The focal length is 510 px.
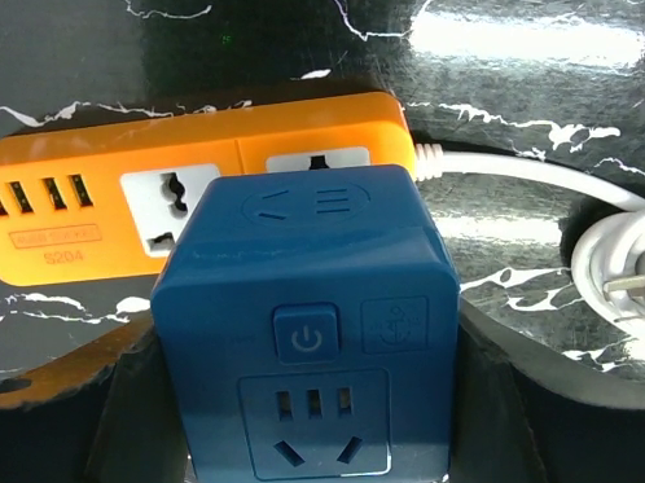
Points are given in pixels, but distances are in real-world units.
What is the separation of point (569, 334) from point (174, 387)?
202 millimetres

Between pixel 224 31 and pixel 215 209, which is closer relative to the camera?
pixel 215 209

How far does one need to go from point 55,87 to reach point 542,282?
214 millimetres

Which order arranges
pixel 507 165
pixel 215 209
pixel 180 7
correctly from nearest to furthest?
pixel 215 209 < pixel 180 7 < pixel 507 165

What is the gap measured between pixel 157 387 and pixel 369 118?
101mm

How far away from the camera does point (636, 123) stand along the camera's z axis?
187 mm

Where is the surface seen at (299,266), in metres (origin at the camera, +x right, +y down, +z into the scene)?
(-0.004, 0.005, 0.097)

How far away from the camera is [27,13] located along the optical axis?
0.168m

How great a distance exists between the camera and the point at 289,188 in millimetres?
130

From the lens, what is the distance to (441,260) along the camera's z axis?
0.314 ft

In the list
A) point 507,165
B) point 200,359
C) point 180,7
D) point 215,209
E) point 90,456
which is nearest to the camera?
point 90,456

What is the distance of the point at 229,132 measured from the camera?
164 mm

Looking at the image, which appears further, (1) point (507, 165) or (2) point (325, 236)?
(1) point (507, 165)

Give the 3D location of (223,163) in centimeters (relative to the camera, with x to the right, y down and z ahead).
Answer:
(-3.2, -2.5, 16.4)

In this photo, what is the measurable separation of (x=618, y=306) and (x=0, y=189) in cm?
23.8

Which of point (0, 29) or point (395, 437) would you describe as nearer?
point (395, 437)

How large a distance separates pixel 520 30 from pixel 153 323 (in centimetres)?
15.1

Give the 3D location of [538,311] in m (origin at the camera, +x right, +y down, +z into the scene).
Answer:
(0.100, 0.032, 0.236)

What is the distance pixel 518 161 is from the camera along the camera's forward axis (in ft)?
0.625

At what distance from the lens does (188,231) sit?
4.51 inches

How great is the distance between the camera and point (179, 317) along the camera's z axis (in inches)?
3.88

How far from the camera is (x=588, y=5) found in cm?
16.6
